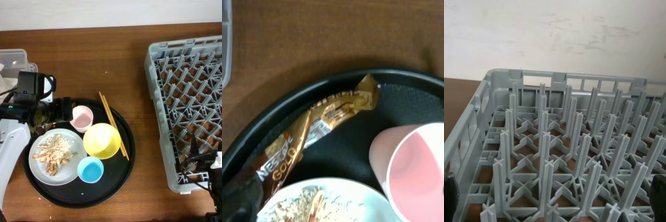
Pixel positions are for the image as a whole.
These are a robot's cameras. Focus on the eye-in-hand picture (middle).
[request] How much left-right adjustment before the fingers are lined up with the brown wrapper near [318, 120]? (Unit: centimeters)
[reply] The sideways correction needed to align the end effector with the brown wrapper near [318, 120] is 3.4 cm to the left.
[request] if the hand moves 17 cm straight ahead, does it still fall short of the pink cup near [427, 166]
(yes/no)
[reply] no
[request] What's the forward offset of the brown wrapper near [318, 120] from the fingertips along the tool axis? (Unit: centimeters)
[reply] Along where the gripper points, the separation between its tips and the brown wrapper near [318, 120] is 10.1 cm.
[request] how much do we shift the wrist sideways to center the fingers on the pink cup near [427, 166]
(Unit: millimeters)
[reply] To be in line with the pink cup near [427, 166], the fingertips should slide 73 mm to the right.
